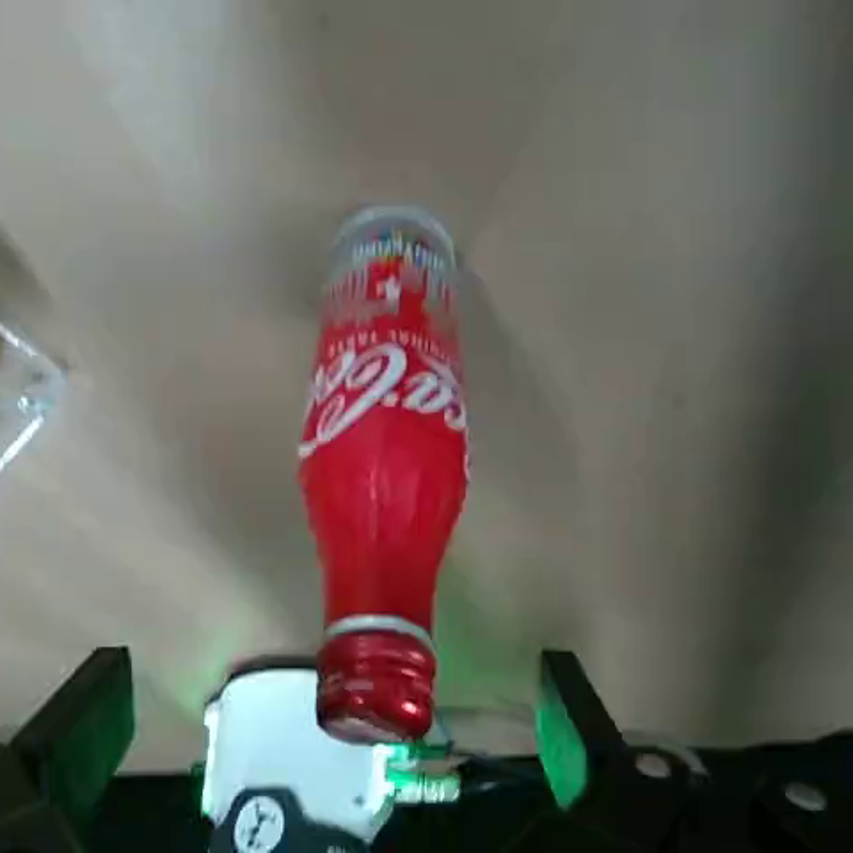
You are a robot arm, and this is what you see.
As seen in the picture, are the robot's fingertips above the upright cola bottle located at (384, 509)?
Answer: No.
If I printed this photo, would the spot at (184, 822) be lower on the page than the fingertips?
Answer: Yes.
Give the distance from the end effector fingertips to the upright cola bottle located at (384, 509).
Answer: 42 millimeters.
